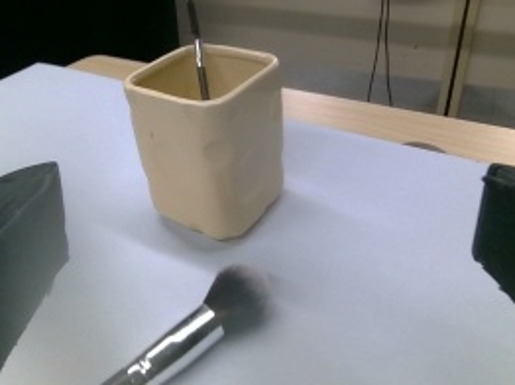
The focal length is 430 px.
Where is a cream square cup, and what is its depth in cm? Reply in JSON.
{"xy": [207, 140], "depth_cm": 24.1}
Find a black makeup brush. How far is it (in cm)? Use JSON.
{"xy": [230, 311], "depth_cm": 22.4}
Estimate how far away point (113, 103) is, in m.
0.499
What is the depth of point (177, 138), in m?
0.251
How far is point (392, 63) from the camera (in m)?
1.452
